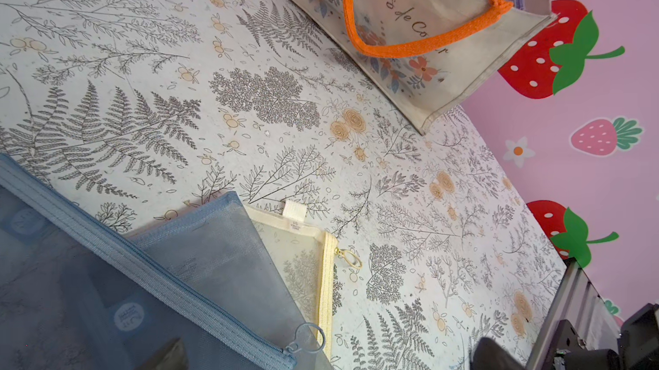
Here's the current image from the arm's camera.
How far ahead, along the approach direction, is the pale yellow pouch at [302, 256] from the gripper fingers?
=> 142 mm
Which side would I find the pale yellow pouch at [302, 256] on relative to my fingers, left or right?
=> left
Which direction and how far sideways to align the fingertips with the blue pouch at [39, 274]?
=> left 171 mm
How far in front of the tool tip does the blue pouch at [39, 274] sit along the approach axis, ignoring sideways offset?
=> 66 mm
